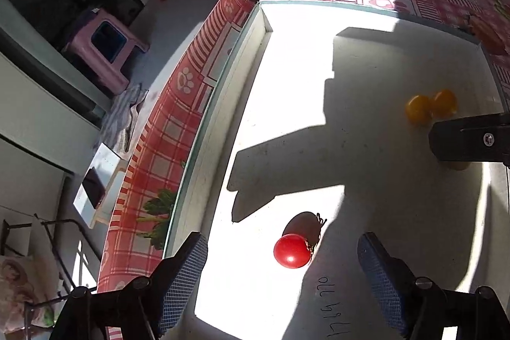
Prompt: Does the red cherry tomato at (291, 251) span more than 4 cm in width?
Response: No.

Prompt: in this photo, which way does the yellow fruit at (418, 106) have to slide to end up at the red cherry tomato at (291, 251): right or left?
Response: left

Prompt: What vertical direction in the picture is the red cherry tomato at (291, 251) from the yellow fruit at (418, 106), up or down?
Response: down

